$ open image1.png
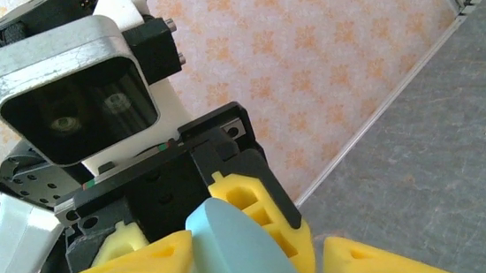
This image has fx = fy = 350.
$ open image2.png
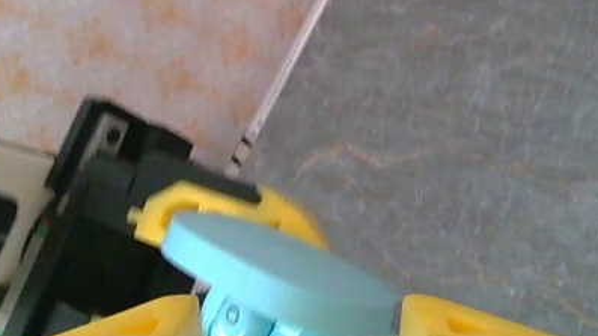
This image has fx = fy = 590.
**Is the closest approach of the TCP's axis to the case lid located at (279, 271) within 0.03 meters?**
yes

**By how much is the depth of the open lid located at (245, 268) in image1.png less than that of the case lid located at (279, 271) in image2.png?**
0.042 meters

